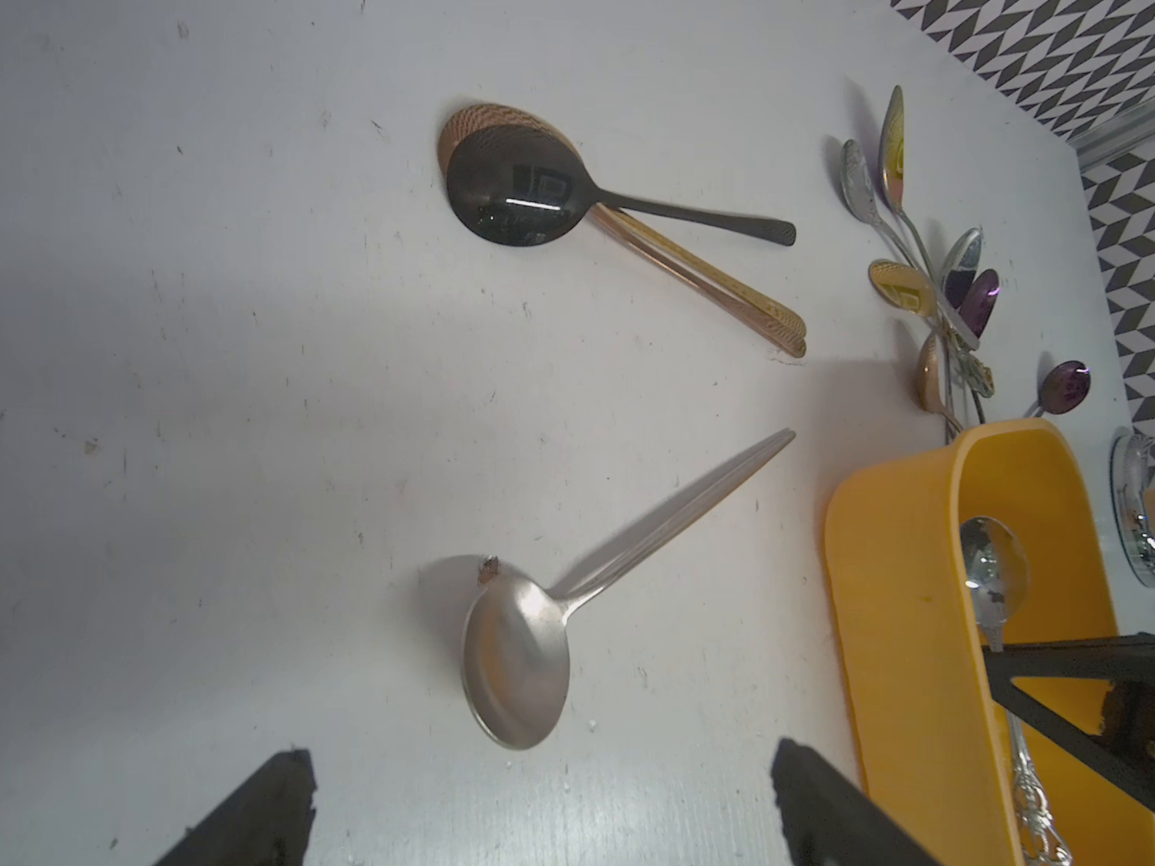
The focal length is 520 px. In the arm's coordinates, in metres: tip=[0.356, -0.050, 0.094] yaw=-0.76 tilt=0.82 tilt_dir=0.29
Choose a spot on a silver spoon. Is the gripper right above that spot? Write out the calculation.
Silver spoon: at (516, 650)
Spot straight below the gripper: (388, 681)
Offset right in the image ≈ 0.041 m
Offset up in the image ≈ 0.007 m
Image right, in the arm's axes = (cos(yaw), sin(yaw)) = (cos(-0.76), sin(-0.76)) = (0.725, -0.689)
Image up, in the arm's axes = (-sin(yaw), cos(yaw)) = (0.689, 0.725)
Move = offset right × image right + offset up × image up = 0.041 × (0.725, -0.689) + 0.007 × (0.689, 0.725) = (0.035, -0.023) m
Target = tip + move = (0.356, -0.050) + (0.035, -0.023) = (0.391, -0.073) m
Length of the move = √(0.035² + (-0.023)²) = 0.042 m
Lined up (within 0.02 m)? 0.042 ≥ 0.02, so no
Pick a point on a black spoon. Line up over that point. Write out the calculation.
Black spoon: at (521, 187)
Spot straight below the gripper: (388, 681)
Offset right in the image ≈ 0.041 m
Offset up in the image ≈ 0.175 m
Image right, in the arm's axes = (cos(yaw), sin(yaw)) = (cos(-0.76), sin(-0.76)) = (0.725, -0.689)
Image up, in the arm's axes = (-sin(yaw), cos(yaw)) = (0.689, 0.725)
Move = offset right × image right + offset up × image up = 0.041 × (0.725, -0.689) + 0.175 × (0.689, 0.725) = (0.150, 0.099) m
Target = tip + move = (0.356, -0.050) + (0.150, 0.099) = (0.506, 0.049) m
Length of the move = √(0.150² + 0.099²) = 0.180 m
Already lined up (within 0.02 m)? 0.180 ≥ 0.02, so no
